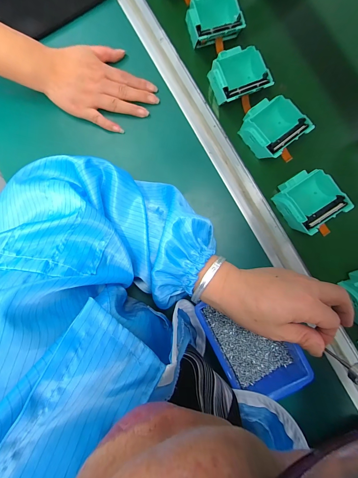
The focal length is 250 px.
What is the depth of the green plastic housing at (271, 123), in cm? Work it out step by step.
Edges: (247, 146), (296, 107)
True size ~ 9.3 cm
Size in pixels = sqrt((296 - 247)**2 + (146 - 107)**2) = 63 px
Depth = focal length * true size / size in pixels = 250 * 9.3 / 63 = 36.9 cm
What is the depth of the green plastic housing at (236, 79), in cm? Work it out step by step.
Edges: (209, 83), (264, 61)
True size ~ 9.0 cm
Size in pixels = sqrt((264 - 209)**2 + (83 - 61)**2) = 59 px
Depth = focal length * true size / size in pixels = 250 * 9.0 / 59 = 38.1 cm
